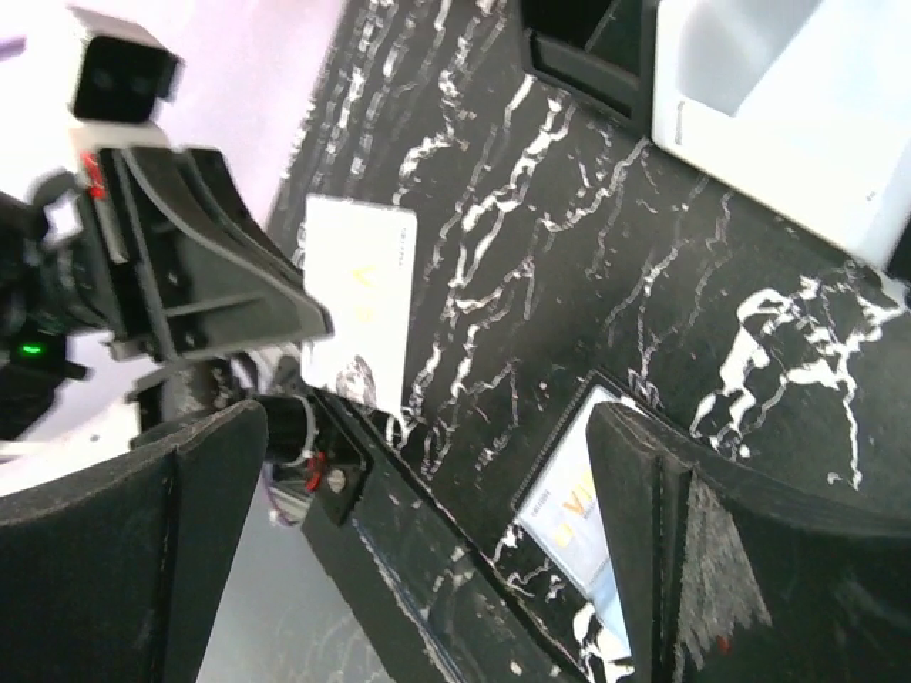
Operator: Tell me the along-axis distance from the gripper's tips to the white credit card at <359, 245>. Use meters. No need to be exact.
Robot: Around 0.09 m.
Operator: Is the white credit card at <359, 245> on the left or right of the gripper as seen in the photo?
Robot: Left.
